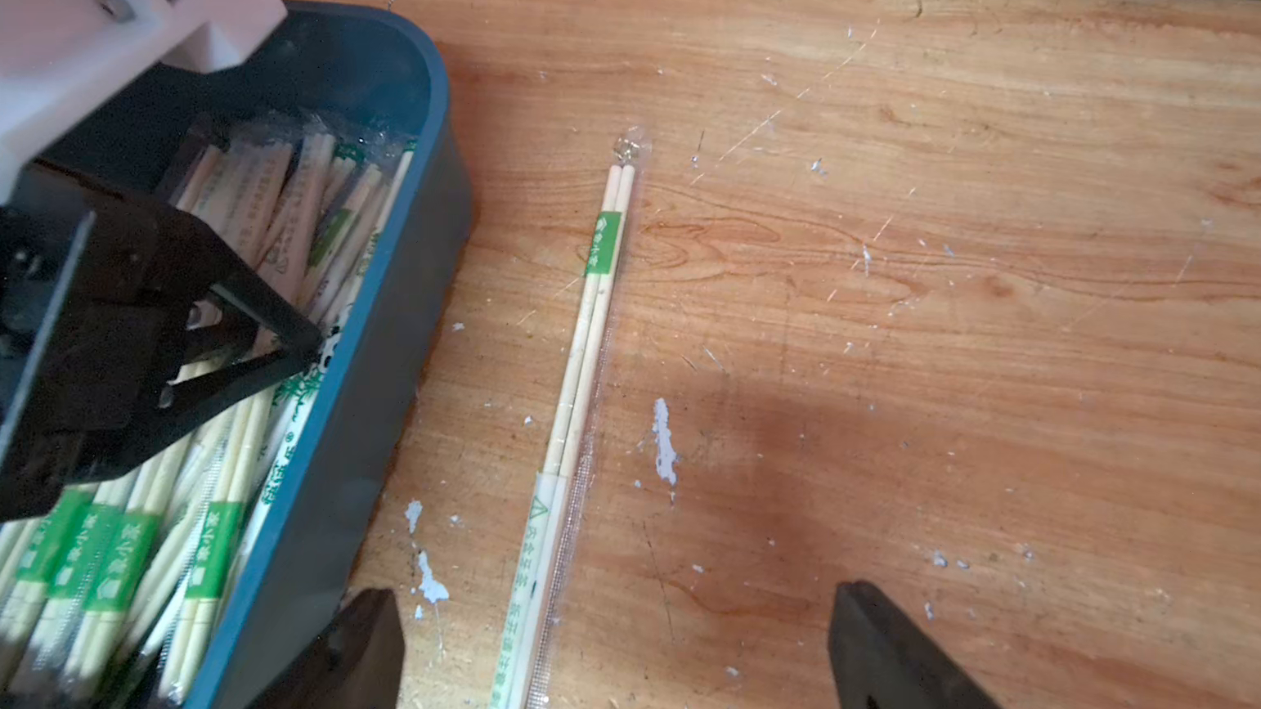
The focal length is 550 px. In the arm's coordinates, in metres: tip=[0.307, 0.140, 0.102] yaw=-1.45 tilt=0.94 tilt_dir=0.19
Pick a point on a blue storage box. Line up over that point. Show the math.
Blue storage box: pixel (350, 62)
Spot straight below the gripper: (645, 610)
Offset right in the picture ≈ -0.112 m
Offset up in the picture ≈ 0.180 m
Picture right, in the arm's axes = (cos(yaw), sin(yaw)) = (cos(-1.45), sin(-1.45)) = (0.121, -0.993)
Picture up, in the arm's axes = (-sin(yaw), cos(yaw)) = (0.993, 0.121)
Move = offset right * picture right + offset up * picture up = -0.112 * (0.121, -0.993) + 0.180 * (0.993, 0.121) = (0.165, 0.133) m
New position = tip + move = (0.307, 0.140) + (0.165, 0.133) = (0.472, 0.273) m
Distance to move = sqrt(0.165^2 + 0.133^2) = 0.212 m
Lined up before the move (within 0.02 m)? 0.212 >= 0.02, so no
